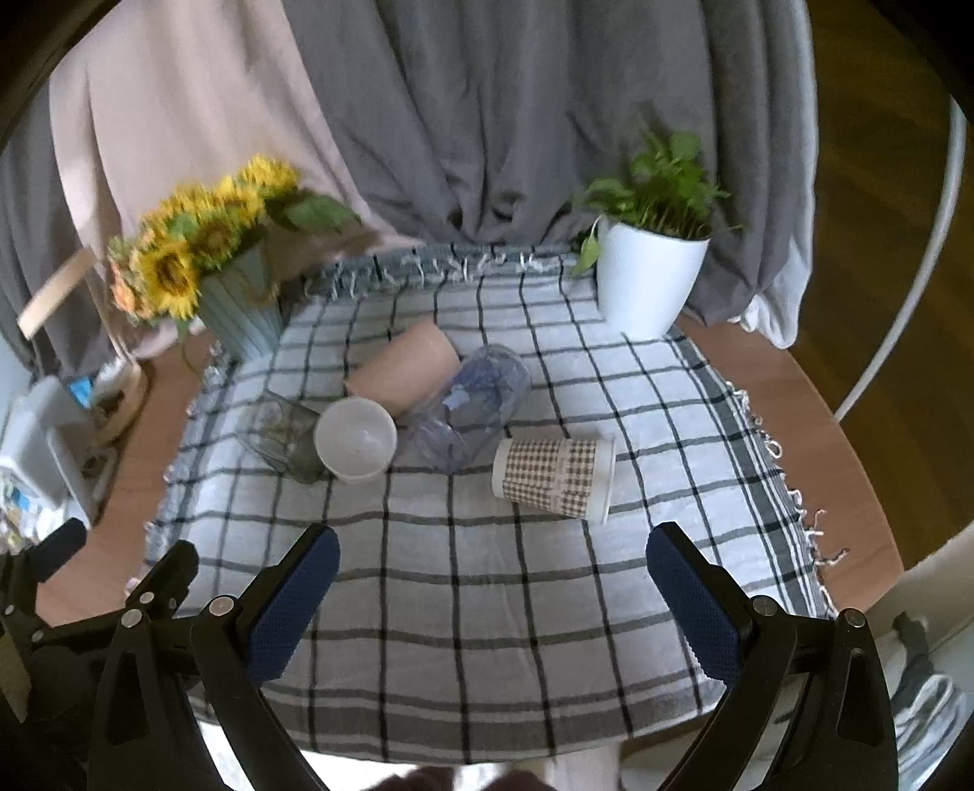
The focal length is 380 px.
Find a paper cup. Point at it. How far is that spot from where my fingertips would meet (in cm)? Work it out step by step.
Where the fingertips would meet: pixel (495, 521), depth ≈ 12.9 cm
Paper cup: pixel (559, 476), depth ≈ 27.1 cm
Forward = object depth - fingertip depth = 27.1 - 12.9 = 14.2 cm
Right of the fingertips ≈ 4.8 cm
Down from the fingertips ≈ 0.7 cm
Straight-line distance = √(forward² + right² + down²) = √(14.2² + 4.8² + 0.7²) = 15.0 cm
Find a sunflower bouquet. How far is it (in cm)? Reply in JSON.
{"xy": [201, 229], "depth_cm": 26.7}
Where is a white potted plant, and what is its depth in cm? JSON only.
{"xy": [647, 240], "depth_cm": 34.0}
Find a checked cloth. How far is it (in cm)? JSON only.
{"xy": [478, 627], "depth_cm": 25.0}
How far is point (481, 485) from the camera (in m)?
0.33
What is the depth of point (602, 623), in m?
0.25
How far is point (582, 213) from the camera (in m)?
0.52
